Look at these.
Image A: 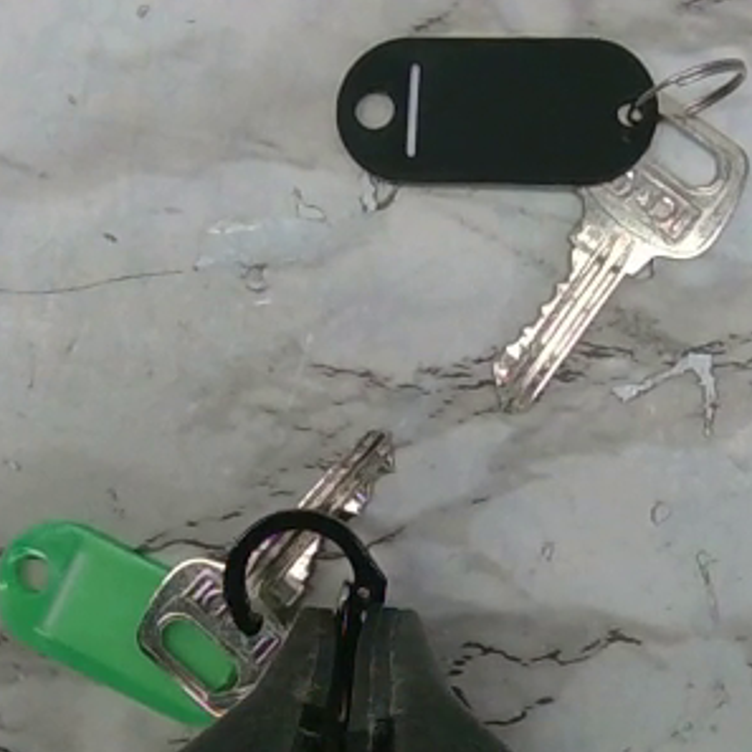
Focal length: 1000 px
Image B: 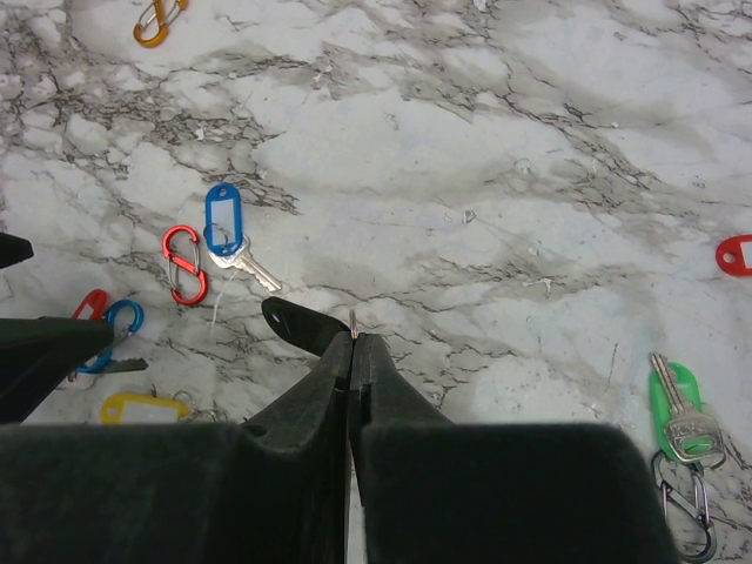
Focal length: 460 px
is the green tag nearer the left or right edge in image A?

left

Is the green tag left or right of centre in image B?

right

